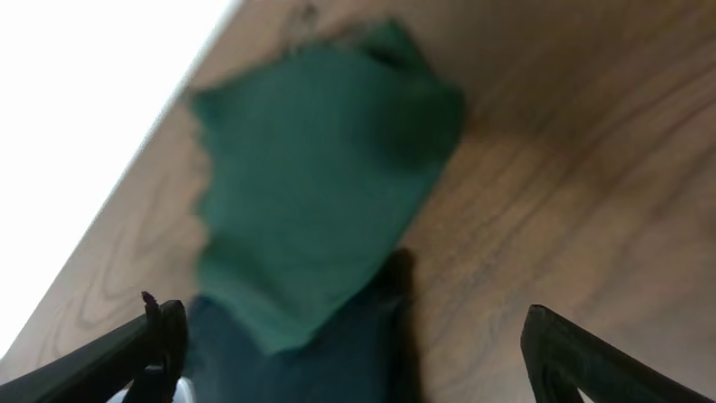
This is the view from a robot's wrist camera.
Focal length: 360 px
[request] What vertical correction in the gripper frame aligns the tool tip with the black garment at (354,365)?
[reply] Go 8.3 cm down.
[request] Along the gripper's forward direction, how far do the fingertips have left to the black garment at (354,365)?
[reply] Looks like 6.1 cm.
